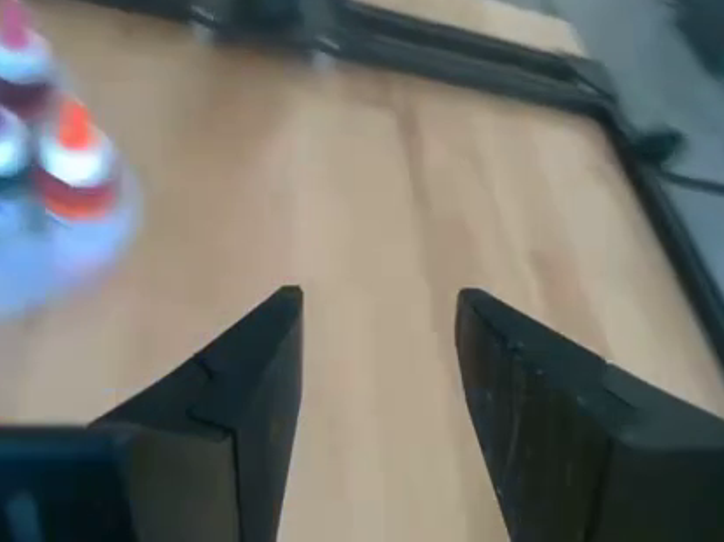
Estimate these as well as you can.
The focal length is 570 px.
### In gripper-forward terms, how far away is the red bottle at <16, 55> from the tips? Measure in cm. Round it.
~19 cm

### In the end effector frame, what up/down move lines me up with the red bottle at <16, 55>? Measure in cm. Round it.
up by 4 cm

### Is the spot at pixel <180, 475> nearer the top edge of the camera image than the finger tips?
no

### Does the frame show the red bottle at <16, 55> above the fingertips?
yes

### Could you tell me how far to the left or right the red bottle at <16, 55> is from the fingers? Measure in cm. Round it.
left by 16 cm

